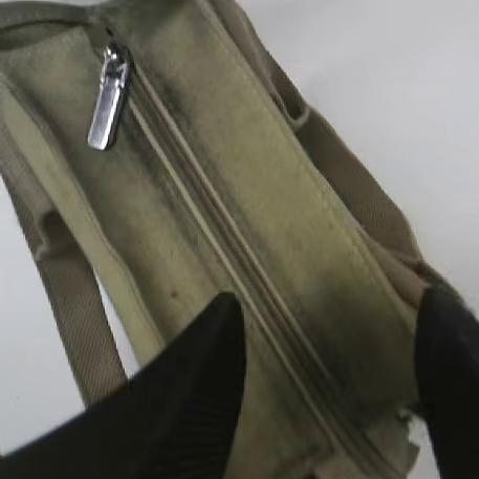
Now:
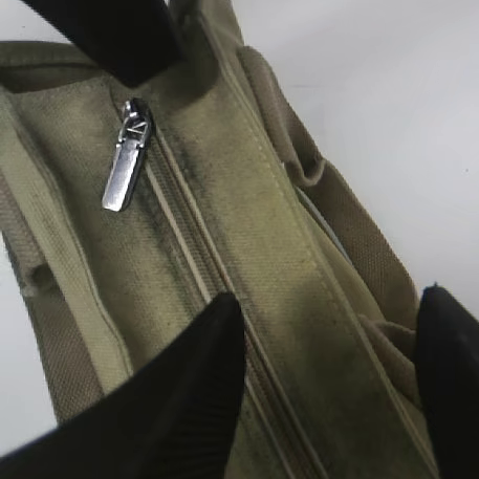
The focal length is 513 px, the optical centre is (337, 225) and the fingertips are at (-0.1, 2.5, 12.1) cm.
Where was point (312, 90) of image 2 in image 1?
[304, 64]
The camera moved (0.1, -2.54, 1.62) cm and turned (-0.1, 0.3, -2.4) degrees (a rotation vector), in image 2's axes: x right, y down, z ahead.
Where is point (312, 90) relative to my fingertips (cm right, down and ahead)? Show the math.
Same point in image 1: (304, 64)
Lens distortion: small
Corrected for the turn = (304, 64) rotated by (0.1, -0.3, 2.4) degrees = (308, 62)
Disparity in y = 62 - 90 = -28 px
Pixels from centre = 62 - 225 = -163 px
Depth = (focal length × move down - pixels from centre × move ahead) / disparity = (513 × (-2.54) - (-163) × 1.62) / (-28) = (-1303.02 - (-264.06)) / (-28) = -1038.96 / (-28) = 37.1 cm
Right of the camera = (x - centre x) × depth / focal length = (312 - 337) × 37.1 / 513 = -1.8 cm
Down from the camera = (y - centre y) × depth / focal length = (90 - 225) × 37.1 / 513 = -9.8 cm
From the fingertips = (right, down, depth) - fingertips = (-1.8, -9.8, 37.1) - (-0.1, 2.5, 12.1) = (-1.7, -12.3, 25.0) cm
Between the fingers? no
